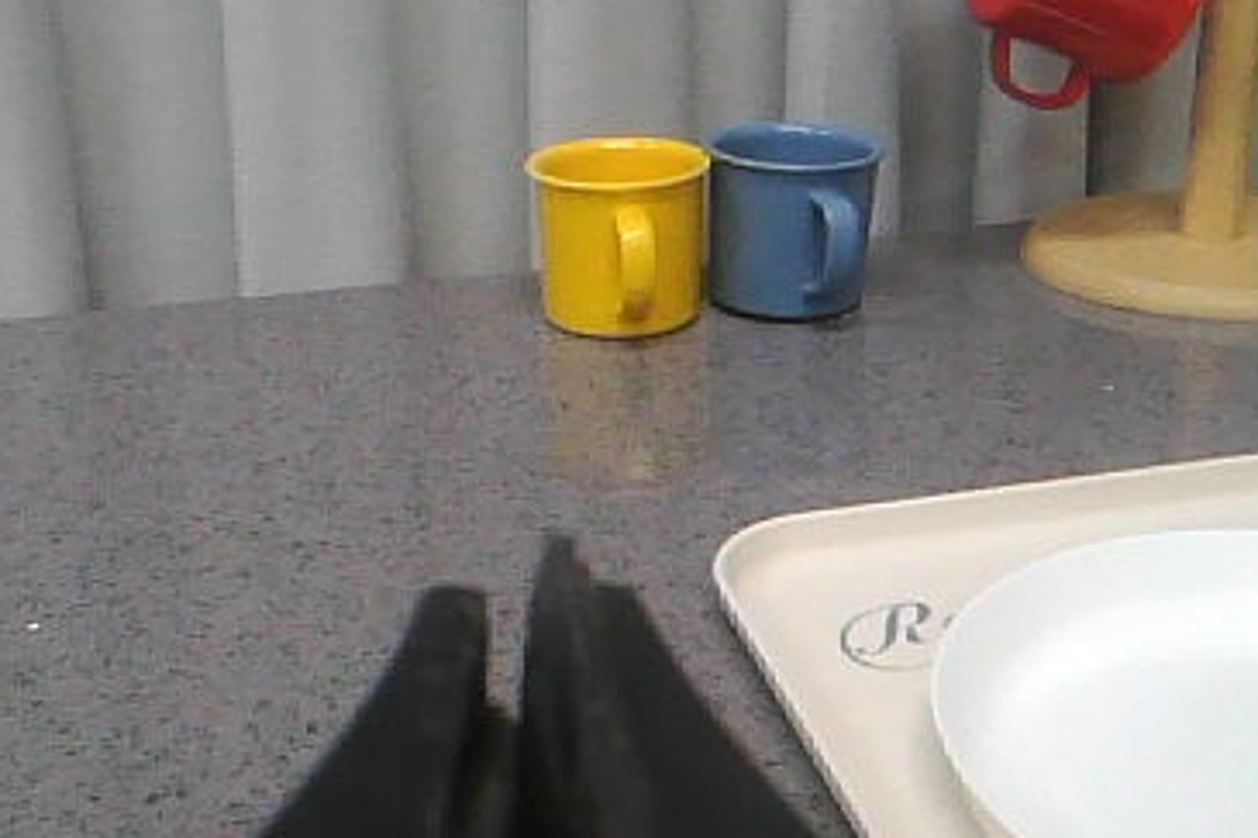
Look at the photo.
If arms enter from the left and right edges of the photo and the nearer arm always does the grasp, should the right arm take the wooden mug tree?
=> yes
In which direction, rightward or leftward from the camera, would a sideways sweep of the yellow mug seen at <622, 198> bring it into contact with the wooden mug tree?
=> rightward
